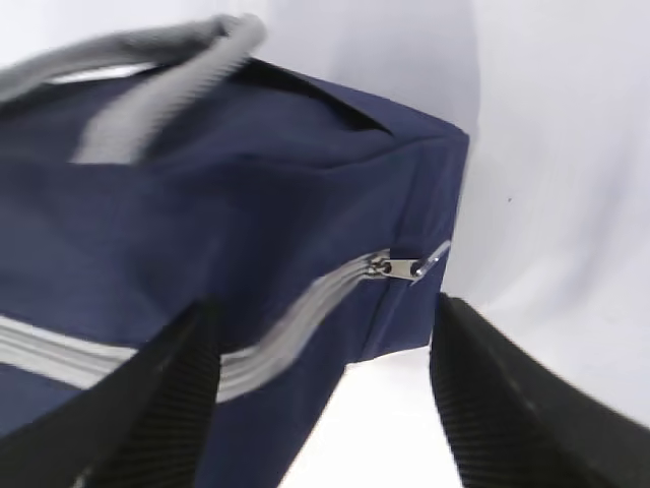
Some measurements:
[INFO] camera range to the point at x=523, y=102: 287 mm.
[INFO] the point at x=546, y=452 depth value: 64 mm.
[INFO] depth to the point at x=29, y=433: 68 mm.
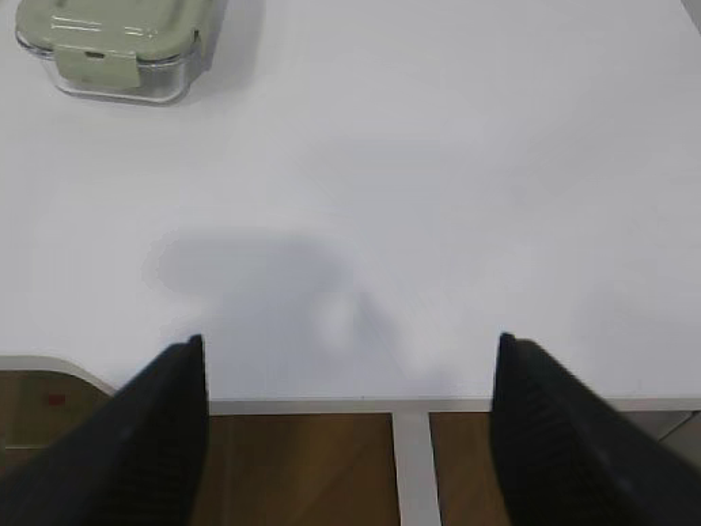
[INFO] camera range to the point at x=97, y=79: 388 mm.
[INFO] the point at x=105, y=298 depth value: 345 mm.
[INFO] depth to the point at x=516, y=460: 110 mm.
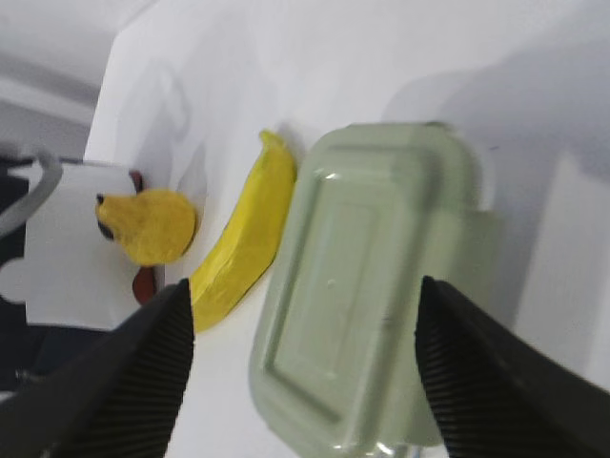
[INFO] camera range to the point at x=101, y=350: 85 mm.
[INFO] the point at x=569, y=26 depth value: 207 mm.
[INFO] depth to the point at x=238, y=32: 465 mm.
